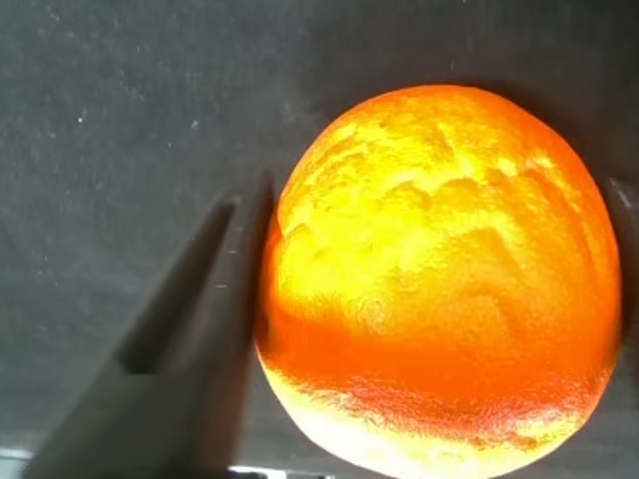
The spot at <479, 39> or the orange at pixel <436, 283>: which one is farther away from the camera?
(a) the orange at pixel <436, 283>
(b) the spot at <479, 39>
b
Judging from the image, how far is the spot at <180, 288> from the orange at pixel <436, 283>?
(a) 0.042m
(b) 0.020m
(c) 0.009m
a
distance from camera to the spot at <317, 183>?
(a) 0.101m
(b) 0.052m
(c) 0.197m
a
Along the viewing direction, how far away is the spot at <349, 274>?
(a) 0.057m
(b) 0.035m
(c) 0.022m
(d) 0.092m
d
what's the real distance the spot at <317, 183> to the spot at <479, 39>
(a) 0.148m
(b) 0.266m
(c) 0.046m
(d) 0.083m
c
